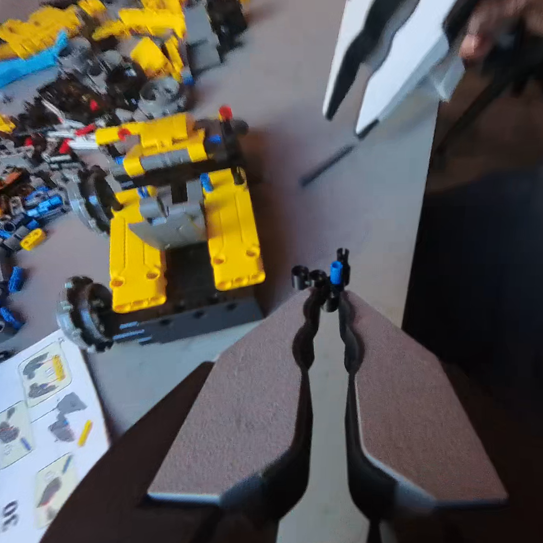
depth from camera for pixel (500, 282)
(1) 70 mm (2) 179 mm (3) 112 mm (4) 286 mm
(4)
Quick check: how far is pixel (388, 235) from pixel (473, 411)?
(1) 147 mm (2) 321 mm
(1)
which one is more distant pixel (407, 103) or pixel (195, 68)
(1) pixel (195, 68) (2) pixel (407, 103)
(1)
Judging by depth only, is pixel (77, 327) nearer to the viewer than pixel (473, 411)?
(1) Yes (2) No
(2)
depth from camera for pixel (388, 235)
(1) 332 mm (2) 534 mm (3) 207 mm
(3)
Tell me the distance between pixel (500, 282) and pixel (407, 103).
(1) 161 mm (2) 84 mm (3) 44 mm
(1)
